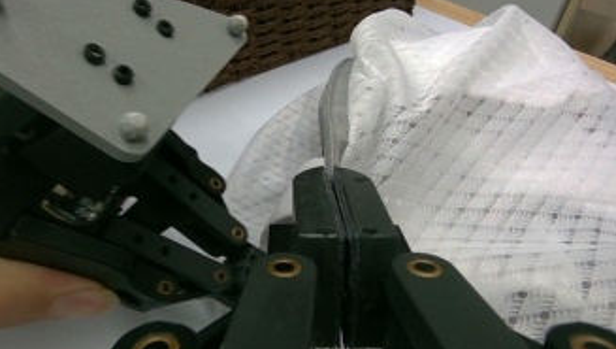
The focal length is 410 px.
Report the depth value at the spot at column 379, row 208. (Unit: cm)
approximately 11.0 centimetres
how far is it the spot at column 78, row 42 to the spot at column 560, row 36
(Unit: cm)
approximately 152.4 centimetres
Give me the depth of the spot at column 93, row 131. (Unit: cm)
approximately 6.3 centimetres
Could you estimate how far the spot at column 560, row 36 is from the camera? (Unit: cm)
approximately 128.7 centimetres
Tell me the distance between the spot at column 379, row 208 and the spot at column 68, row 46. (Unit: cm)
approximately 7.9 centimetres
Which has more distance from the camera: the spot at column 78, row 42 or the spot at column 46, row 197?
the spot at column 46, row 197
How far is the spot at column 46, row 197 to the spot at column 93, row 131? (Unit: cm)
approximately 4.2 centimetres
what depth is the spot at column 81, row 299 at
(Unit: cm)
approximately 10.9 centimetres
